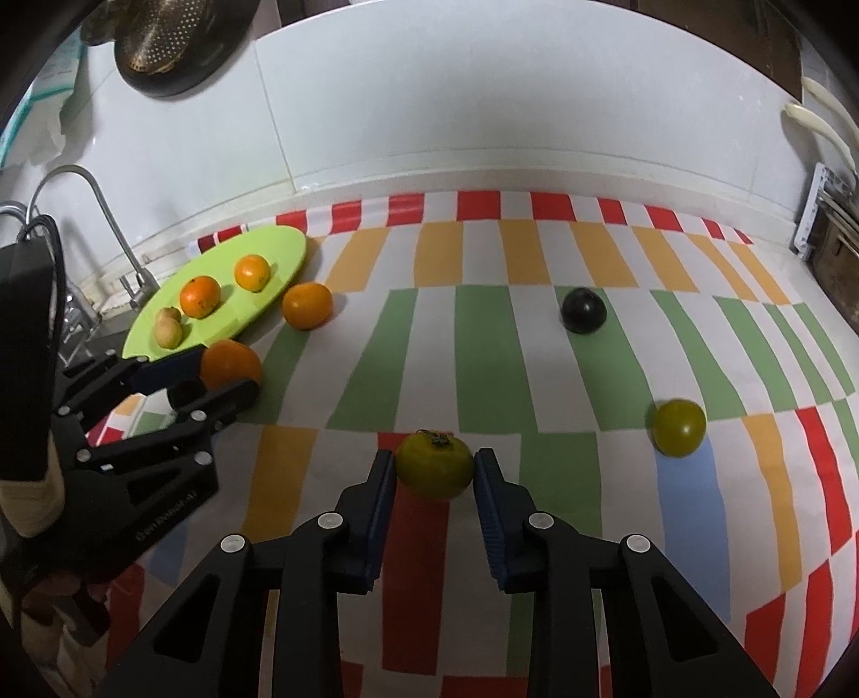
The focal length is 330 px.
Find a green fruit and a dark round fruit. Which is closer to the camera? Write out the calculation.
Green fruit: at (434, 464), depth ~ 11.0 cm
Dark round fruit: at (583, 308), depth ~ 17.2 cm
Compare the depths: 11.0 < 17.2
Closer to the camera: green fruit
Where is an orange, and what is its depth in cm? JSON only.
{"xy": [308, 304], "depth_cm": 20.0}
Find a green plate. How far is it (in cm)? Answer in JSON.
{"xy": [282, 246], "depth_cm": 27.8}
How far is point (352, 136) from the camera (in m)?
0.269
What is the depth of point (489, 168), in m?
0.282
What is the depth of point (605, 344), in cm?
17.7
